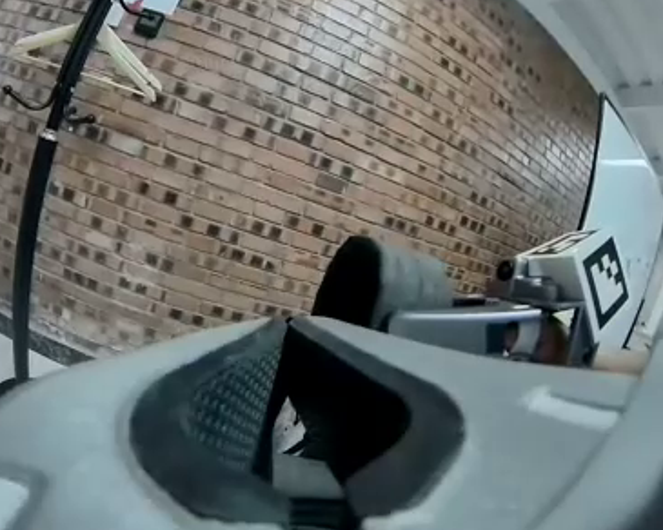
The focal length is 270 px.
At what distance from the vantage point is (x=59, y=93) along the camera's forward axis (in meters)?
0.354

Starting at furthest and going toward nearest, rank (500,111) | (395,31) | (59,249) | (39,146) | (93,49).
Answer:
(500,111), (395,31), (59,249), (93,49), (39,146)

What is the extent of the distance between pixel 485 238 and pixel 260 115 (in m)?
1.220

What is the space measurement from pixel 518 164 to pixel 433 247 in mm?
689

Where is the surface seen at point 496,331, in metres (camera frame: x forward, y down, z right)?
(0.170, 0.045, 0.104)

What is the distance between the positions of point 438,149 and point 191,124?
986 millimetres

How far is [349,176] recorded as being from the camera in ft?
3.230

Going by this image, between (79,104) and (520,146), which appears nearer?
(79,104)

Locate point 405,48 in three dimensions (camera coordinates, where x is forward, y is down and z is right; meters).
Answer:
(0.871, -0.840, 0.334)

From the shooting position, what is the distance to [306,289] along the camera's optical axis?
1.093 meters

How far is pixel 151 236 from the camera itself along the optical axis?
0.829 metres

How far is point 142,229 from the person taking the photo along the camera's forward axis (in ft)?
2.658

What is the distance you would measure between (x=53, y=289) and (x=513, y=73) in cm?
233.1

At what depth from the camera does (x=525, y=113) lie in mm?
1196

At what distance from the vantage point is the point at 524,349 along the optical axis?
0.173 metres

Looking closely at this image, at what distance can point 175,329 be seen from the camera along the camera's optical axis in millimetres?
982

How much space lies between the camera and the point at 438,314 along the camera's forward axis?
172 mm

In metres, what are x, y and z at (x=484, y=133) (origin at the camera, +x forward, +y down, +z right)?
(1.135, -0.577, 0.744)

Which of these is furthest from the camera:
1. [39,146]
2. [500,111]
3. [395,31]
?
[500,111]

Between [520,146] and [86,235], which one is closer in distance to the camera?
[86,235]

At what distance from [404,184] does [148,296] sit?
3.565 ft

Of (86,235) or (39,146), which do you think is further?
(86,235)

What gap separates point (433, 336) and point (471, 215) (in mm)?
1270
